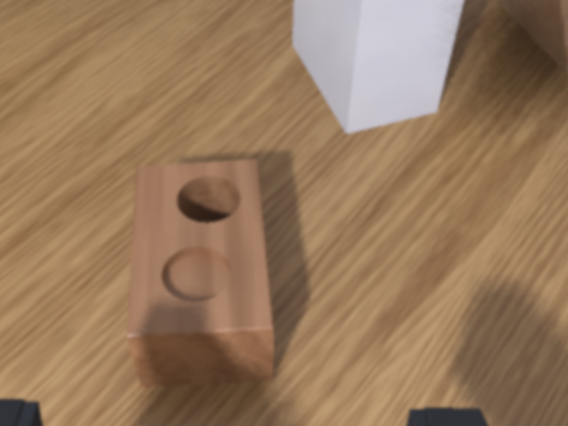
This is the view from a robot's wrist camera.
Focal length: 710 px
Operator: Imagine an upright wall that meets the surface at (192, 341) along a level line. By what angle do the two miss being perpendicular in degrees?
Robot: 89
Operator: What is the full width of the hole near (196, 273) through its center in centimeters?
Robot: 1.9
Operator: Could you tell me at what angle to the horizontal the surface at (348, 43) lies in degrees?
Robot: 89
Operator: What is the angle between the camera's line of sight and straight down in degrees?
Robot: 42
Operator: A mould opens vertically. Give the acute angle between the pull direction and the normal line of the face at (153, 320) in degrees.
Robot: 0
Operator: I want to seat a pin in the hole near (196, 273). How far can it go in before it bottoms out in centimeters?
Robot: 0.4
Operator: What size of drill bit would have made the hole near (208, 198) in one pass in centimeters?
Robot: 1.9
